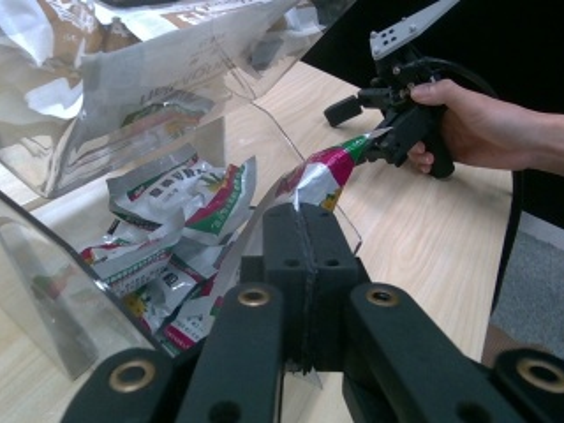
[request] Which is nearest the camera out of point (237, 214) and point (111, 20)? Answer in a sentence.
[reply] Point (111, 20) is the nearer one.
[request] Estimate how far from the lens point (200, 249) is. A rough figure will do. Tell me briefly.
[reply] About 21 cm from the camera.
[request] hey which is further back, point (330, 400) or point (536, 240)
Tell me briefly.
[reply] Farther: point (536, 240)
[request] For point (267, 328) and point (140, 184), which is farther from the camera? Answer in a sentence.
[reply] Point (140, 184) is more distant.
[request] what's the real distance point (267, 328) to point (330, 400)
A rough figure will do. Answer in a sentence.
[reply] That's roughly 19 cm.
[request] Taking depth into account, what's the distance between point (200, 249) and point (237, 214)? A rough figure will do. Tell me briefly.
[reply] Looks like 3 cm.
